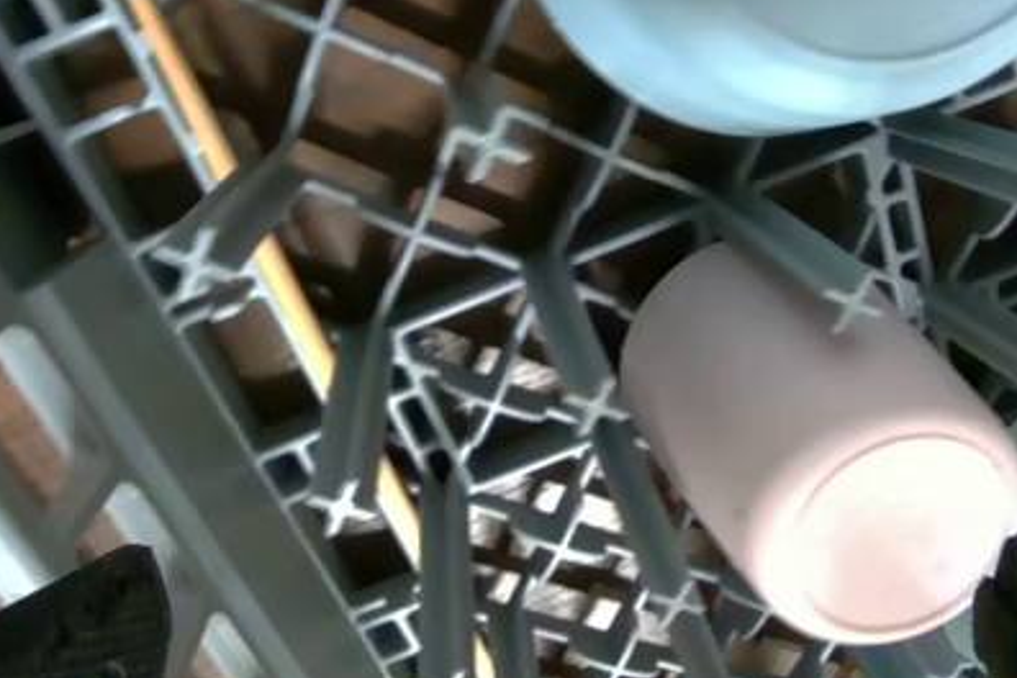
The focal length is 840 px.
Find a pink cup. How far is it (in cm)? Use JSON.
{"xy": [833, 445], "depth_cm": 15.2}
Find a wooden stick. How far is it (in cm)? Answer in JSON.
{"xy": [291, 299], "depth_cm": 21.8}
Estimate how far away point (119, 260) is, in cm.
20.8
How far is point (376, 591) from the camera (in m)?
0.262
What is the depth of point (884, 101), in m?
0.146
